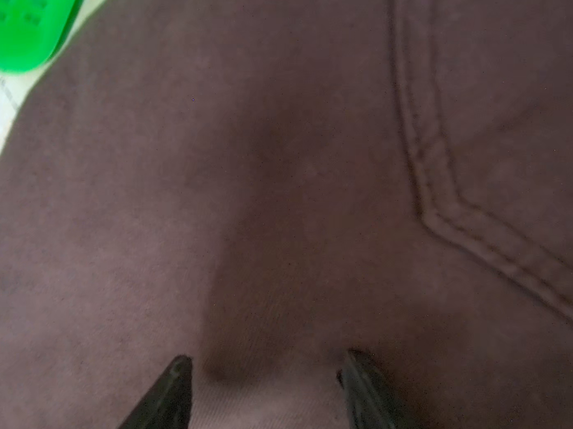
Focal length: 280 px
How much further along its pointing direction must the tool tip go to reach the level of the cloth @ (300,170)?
approximately 0.035m
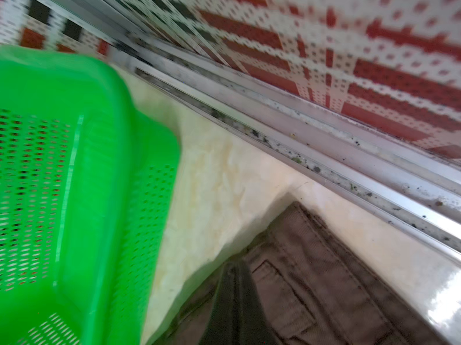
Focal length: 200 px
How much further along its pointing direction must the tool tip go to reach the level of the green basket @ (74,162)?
approximately 0.208m
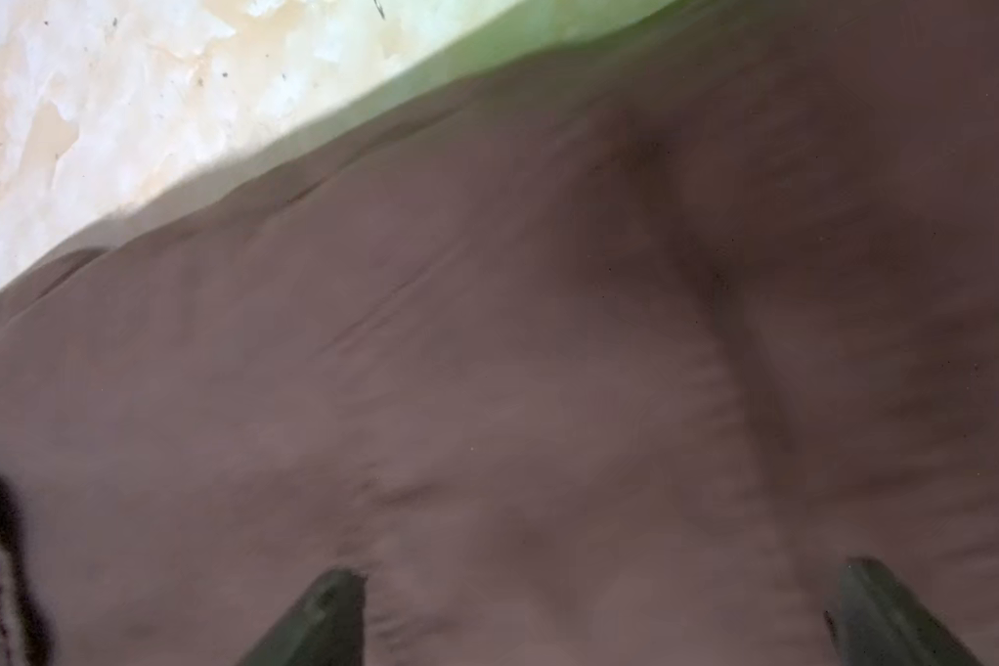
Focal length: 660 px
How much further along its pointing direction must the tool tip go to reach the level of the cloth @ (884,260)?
approximately 0.063m
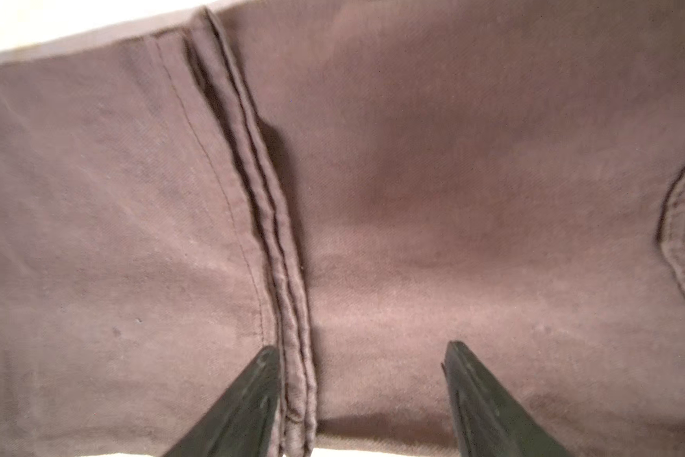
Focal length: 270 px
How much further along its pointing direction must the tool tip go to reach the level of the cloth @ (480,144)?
approximately 0.061m
